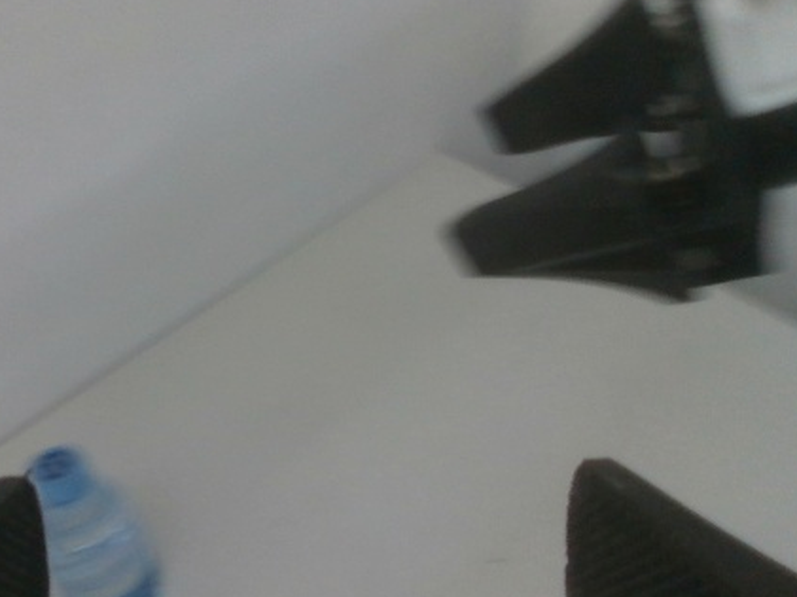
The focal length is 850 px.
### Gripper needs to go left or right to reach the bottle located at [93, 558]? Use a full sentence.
Measured against the claw, the bottle located at [93, 558] lies left.

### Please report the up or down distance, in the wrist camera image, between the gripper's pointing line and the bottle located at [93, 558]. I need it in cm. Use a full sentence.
In the gripper's frame, the bottle located at [93, 558] sits relative to its pointing line, up or down, at 26.4cm down.

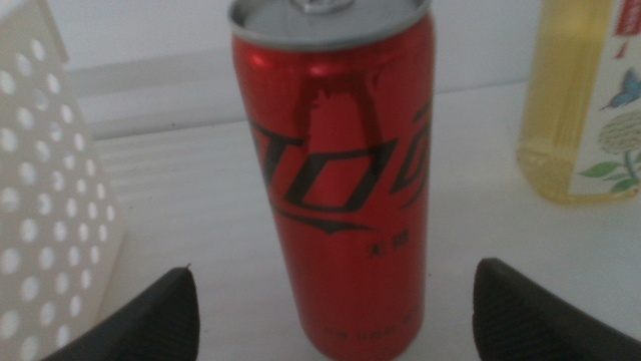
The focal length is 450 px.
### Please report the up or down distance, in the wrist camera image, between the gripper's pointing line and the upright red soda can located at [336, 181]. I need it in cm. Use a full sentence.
In the gripper's frame, the upright red soda can located at [336, 181] sits relative to its pointing line, up or down, at 2.1cm up.

